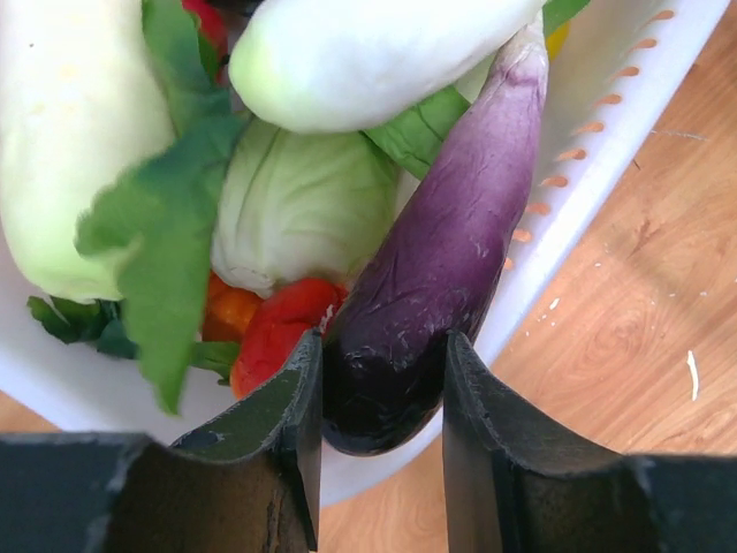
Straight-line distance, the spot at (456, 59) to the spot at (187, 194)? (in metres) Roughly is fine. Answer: About 0.10 m, straight-line.
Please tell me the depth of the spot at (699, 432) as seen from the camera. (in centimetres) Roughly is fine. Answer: Around 32 cm.
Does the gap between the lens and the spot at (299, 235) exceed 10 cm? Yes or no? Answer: yes
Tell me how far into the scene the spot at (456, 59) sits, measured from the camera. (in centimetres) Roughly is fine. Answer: The depth is 16 cm.
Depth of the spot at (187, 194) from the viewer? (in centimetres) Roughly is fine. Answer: That's 17 cm.
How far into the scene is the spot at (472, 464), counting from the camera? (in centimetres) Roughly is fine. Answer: Somewhere near 9 cm.
